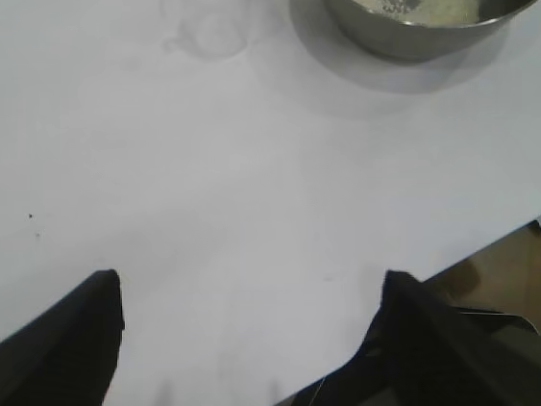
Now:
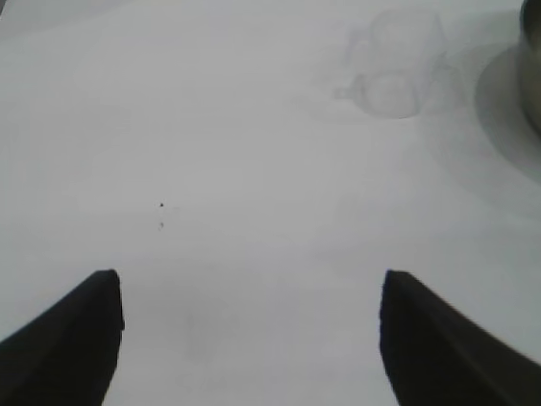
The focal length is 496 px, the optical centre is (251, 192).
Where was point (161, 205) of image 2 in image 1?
[31, 216]
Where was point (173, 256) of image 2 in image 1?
[62, 262]
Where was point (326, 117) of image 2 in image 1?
[162, 75]
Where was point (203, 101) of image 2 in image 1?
[33, 93]
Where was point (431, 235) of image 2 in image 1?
[286, 161]
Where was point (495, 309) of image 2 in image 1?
[350, 208]
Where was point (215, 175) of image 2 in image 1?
[74, 168]
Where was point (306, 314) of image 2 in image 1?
[201, 270]
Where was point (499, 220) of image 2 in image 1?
[336, 129]
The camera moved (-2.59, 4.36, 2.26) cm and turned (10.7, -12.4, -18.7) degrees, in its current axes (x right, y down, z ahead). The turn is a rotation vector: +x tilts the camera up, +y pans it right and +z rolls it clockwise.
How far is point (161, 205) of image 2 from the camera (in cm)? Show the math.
In image 1: (31, 216)
Lens distortion: small
With the camera's turn undone = (31, 216) rotated by (-10.7, 12.4, 18.7) degrees = (135, 253)
Parallax in y = 253 − 205 = 48 px
Pixels from centre = 253 − 192 = 61 px
Depth = (focal length × move down − pixels from centre × move ahead) ÷ parallax = (496 × 4.36 − 61 × 2.26) ÷ 48 = (2162.56 − 137.86) ÷ 48 = 2024.7 ÷ 48 = 42.2 cm
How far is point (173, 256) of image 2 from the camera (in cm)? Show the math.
In image 1: (62, 262)
Lens distortion: small
With the camera's turn undone = (62, 262) rotated by (-10.7, 12.4, 18.7) degrees = (145, 305)
Parallax in y = 305 − 256 = 49 px
Pixels from centre = 305 − 192 = 113 px
Depth = (focal length × move down − pixels from centre × move ahead) ÷ parallax = (496 × 4.36 − 113 × 2.26) ÷ 49 = (2162.56 − 255.38) ÷ 49 = 1907.18 ÷ 49 = 38.9 cm
